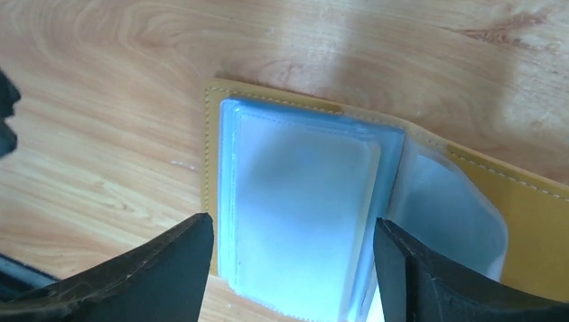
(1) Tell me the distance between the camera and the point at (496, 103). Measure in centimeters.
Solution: ~12.7 cm
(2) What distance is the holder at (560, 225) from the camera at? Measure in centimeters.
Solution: ~11.4 cm
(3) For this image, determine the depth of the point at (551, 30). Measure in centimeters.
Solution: ~11.4 cm
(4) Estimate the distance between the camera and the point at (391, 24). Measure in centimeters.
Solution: ~13.1 cm
